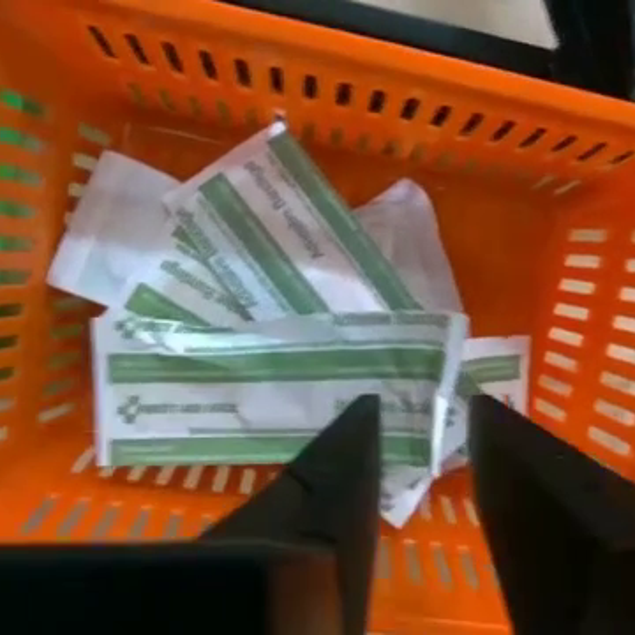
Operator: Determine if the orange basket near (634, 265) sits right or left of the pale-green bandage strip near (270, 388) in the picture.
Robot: Right
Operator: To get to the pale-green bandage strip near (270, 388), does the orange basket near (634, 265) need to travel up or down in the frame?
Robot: Down
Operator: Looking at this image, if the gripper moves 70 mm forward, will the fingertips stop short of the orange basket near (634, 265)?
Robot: No
